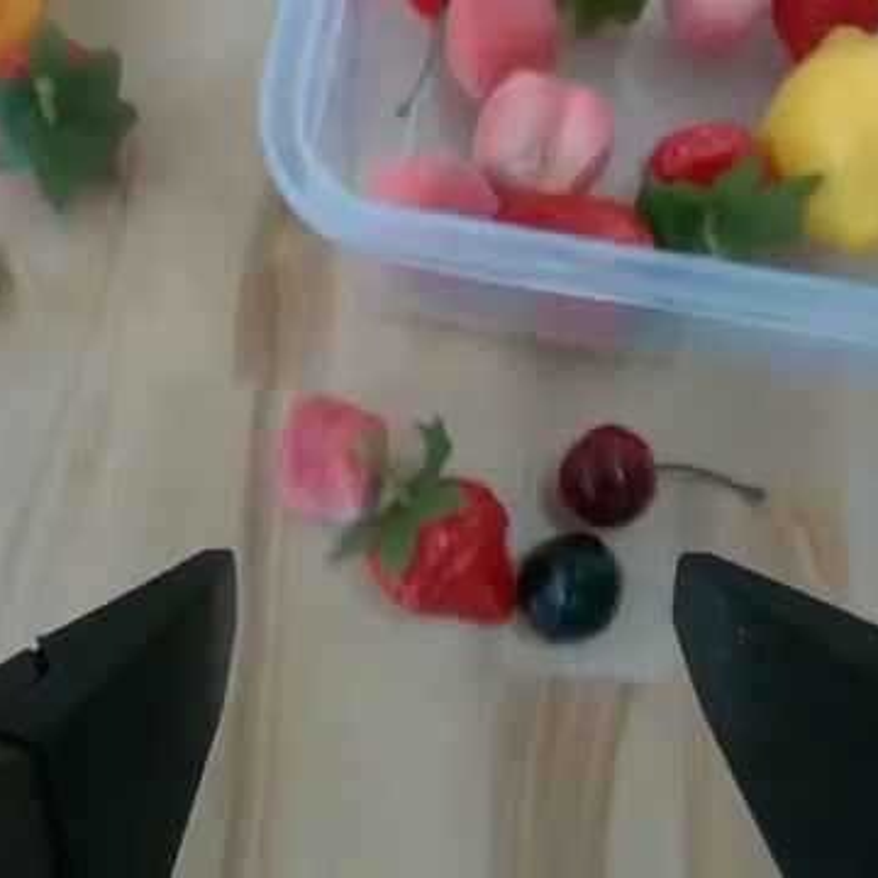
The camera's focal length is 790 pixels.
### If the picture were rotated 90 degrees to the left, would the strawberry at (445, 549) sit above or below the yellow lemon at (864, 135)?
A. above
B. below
B.

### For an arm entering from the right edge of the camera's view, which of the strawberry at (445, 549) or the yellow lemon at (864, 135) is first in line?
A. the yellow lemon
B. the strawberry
A.

